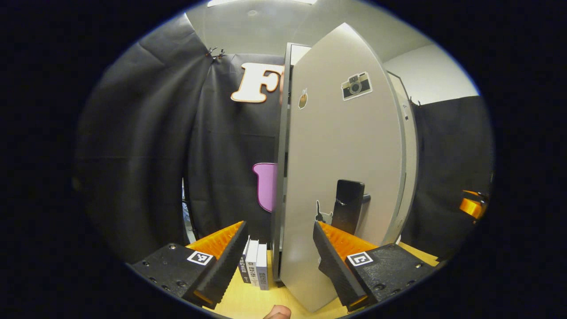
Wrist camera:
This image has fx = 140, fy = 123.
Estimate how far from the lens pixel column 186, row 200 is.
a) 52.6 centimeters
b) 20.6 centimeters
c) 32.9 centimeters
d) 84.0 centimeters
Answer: a
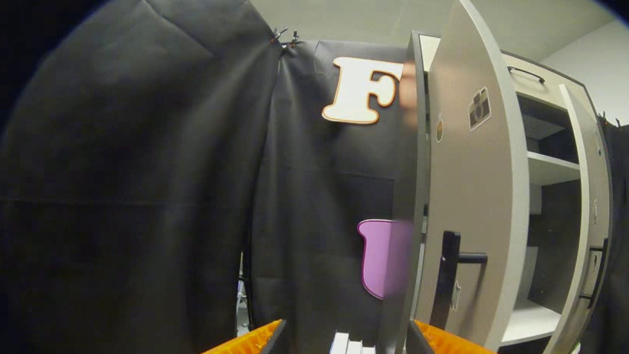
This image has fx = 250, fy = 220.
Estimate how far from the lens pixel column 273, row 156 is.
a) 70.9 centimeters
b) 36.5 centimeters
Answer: a
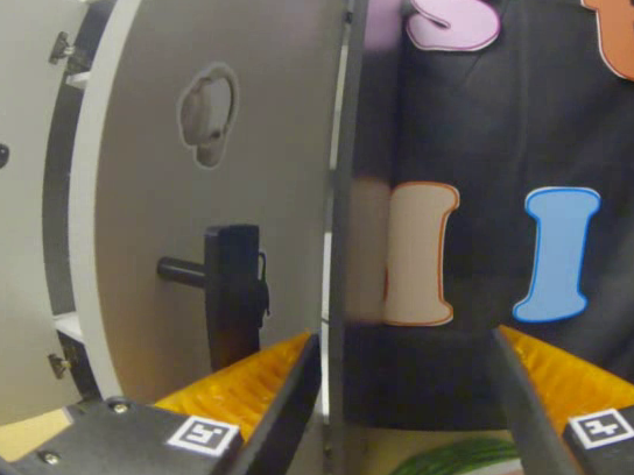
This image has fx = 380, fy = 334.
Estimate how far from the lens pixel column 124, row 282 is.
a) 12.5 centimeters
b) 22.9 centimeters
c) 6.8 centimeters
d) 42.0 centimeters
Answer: a
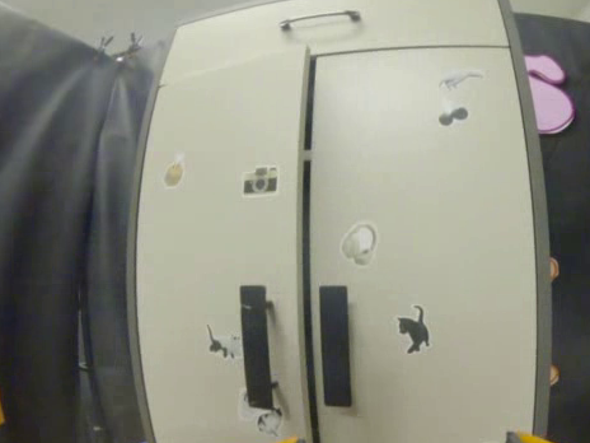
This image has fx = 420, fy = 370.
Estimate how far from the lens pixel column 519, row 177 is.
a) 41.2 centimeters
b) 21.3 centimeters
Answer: a
